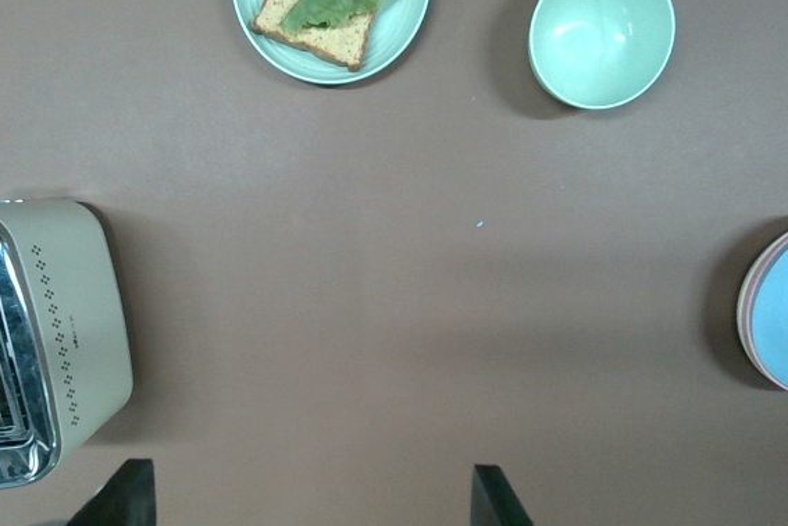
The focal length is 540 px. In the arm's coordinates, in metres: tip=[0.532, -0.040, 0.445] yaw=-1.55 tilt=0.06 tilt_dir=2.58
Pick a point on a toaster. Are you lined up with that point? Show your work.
Toaster: pixel (11, 280)
Where the gripper would land: (352, 289)
Gap right in the picture ≈ -0.274 m
Gap up in the picture ≈ 0.036 m
Picture right, in the arm's axes = (cos(yaw), sin(yaw)) = (cos(-1.55), sin(-1.55)) = (0.021, -1.000)
Picture up, in the arm's axes = (-sin(yaw), cos(yaw)) = (1.000, 0.021)
Move = gap right × picture right + gap up × picture up = -0.274 × (0.021, -1.000) + 0.036 × (1.000, 0.021) = (0.030, 0.275) m
Target = tip + move = (0.532, -0.040) + (0.030, 0.275) = (0.562, 0.235) m
Distance to move = √(0.030² + 0.275²) = 0.277 m
Lined up (within 0.02 m)? 0.277 ≥ 0.02, so no
